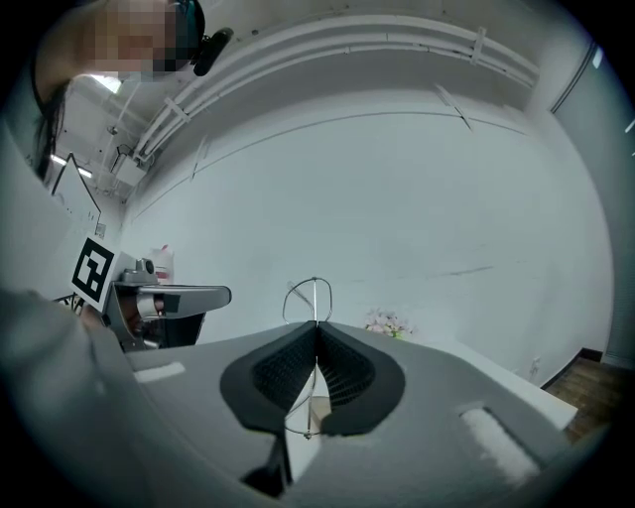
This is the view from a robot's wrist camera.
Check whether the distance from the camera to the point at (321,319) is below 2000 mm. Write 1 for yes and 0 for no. 1
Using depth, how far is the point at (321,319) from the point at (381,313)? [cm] Best guess: 26.9 cm.
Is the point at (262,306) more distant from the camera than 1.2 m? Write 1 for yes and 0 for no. 0
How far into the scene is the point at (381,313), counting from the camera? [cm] Roughly 59.4 cm.
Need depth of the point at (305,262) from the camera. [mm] Depth: 723 mm.
